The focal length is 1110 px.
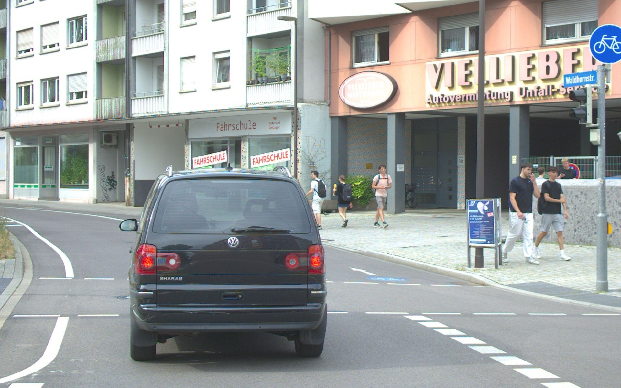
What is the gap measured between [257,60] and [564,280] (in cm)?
2640

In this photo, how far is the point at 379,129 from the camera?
4268 centimetres

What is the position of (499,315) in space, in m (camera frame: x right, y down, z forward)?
(2.44, 1.59, 14.15)

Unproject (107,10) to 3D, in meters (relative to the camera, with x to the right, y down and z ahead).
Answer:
(-9.61, -8.57, 53.06)

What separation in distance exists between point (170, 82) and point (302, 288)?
4263 cm

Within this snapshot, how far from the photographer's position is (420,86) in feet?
124

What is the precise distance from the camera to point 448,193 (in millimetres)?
42423

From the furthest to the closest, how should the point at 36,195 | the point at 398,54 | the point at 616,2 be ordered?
the point at 36,195 → the point at 398,54 → the point at 616,2

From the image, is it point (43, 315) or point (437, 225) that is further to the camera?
point (437, 225)

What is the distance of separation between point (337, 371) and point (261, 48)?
1358 inches

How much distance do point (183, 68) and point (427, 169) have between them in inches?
461

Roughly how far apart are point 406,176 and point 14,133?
30494 millimetres

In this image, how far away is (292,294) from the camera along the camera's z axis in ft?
29.6

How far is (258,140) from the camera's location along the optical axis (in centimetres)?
4326

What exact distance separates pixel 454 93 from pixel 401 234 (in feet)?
25.5

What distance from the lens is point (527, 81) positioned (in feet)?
112

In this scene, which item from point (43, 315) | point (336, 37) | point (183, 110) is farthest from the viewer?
point (183, 110)

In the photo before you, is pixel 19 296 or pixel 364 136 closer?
pixel 19 296

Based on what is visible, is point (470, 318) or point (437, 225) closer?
point (470, 318)

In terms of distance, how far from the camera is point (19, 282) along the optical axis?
17.2m

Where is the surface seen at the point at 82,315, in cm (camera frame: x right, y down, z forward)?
(-276, 152, 1353)

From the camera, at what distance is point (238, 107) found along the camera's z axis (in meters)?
44.3

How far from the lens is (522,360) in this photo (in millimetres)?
10415
